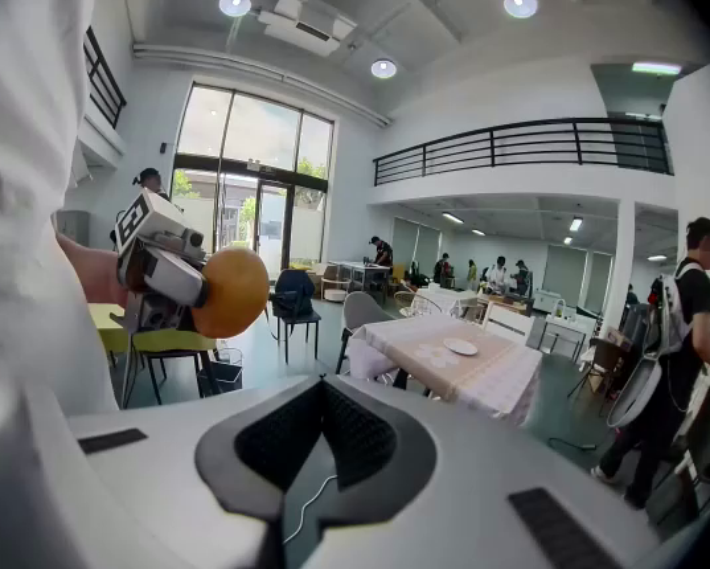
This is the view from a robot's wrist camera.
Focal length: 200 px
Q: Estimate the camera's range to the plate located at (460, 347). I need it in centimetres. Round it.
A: 85 centimetres
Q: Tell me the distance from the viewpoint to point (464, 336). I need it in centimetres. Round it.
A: 100 centimetres
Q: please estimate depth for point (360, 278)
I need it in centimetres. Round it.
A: 414 centimetres
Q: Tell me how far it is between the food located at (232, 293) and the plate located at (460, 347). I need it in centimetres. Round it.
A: 96 centimetres
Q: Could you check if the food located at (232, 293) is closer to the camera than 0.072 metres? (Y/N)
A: N
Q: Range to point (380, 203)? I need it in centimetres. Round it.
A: 502 centimetres
